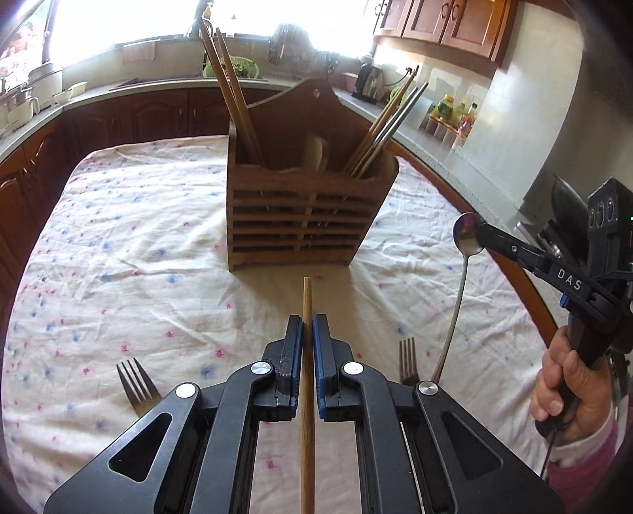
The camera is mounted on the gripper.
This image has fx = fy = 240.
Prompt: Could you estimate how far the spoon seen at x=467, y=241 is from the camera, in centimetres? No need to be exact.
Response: 17 centimetres

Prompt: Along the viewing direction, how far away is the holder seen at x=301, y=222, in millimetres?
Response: 219 millimetres

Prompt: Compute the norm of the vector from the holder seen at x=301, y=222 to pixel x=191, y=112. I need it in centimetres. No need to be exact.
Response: 107 centimetres

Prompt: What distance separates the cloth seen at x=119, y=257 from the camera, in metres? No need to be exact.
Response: 0.21 metres

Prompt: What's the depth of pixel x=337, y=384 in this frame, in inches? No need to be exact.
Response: 3 inches

